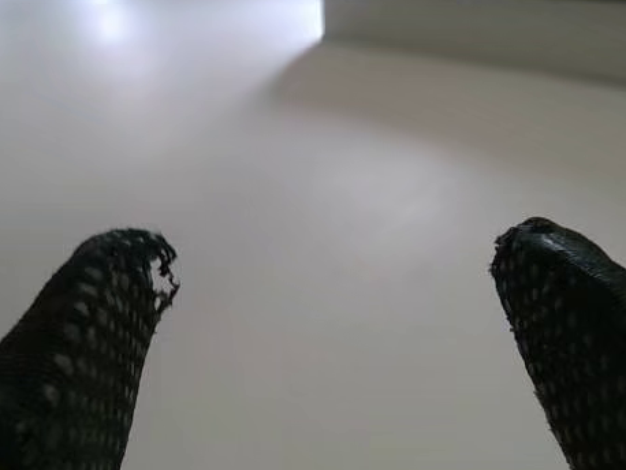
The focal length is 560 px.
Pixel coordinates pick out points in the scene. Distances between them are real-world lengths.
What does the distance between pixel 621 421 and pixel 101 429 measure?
6.4cm

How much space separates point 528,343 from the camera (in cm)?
9.2

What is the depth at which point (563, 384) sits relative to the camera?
82mm

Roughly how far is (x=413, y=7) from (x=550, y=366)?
2.853ft

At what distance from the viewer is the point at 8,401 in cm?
5.8

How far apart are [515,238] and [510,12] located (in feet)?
2.766

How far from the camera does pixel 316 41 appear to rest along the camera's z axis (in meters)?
0.928

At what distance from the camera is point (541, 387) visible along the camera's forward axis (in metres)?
0.088

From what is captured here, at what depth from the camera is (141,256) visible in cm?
8.6

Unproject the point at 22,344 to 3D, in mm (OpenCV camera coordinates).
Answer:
(-36, 13, 66)

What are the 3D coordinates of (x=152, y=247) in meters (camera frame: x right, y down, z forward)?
(-0.027, 0.002, 0.092)

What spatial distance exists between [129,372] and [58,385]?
0.016 meters

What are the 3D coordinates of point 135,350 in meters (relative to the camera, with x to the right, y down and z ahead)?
(-0.026, 0.017, 0.081)

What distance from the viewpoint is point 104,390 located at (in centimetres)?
7.0

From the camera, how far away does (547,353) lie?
86 millimetres

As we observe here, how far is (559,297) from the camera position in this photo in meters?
0.082
